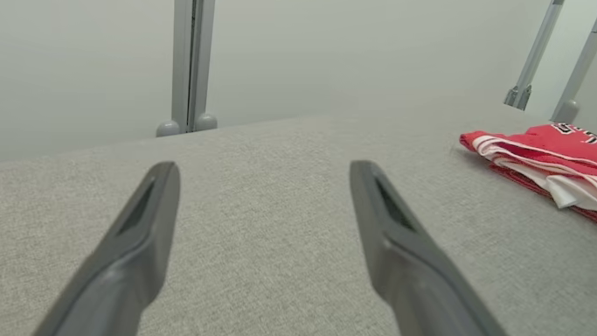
Looking at the spot at pixel (472, 136) and the spot at pixel (19, 176), what sits nearer the lens is the spot at pixel (19, 176).
The distance from the camera to the spot at pixel (494, 96) is 1.21 metres.
Between the spot at pixel (273, 313) and the spot at pixel (109, 38), the one more in the foreground is the spot at pixel (273, 313).
The depth gap between the spot at pixel (19, 261) and the farther spot at pixel (106, 48) is 0.34 metres.
